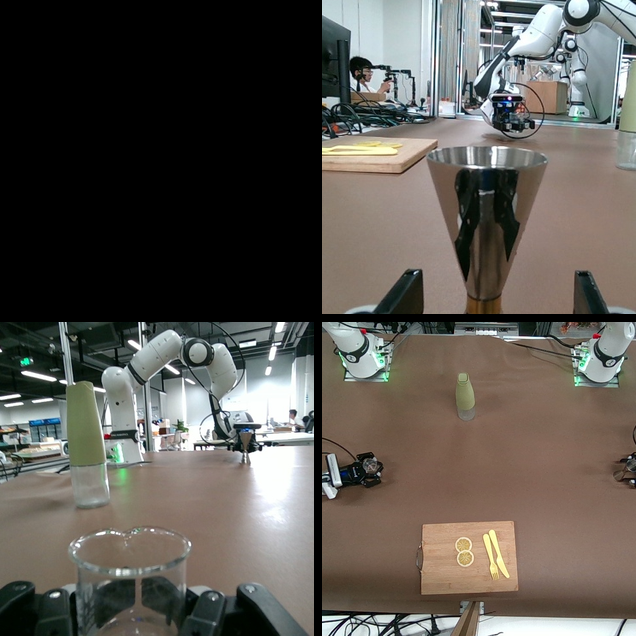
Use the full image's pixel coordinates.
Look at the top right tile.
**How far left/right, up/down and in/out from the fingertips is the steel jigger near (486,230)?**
0.001 metres to the left, 0.041 metres up and 0.048 metres back from the fingertips.

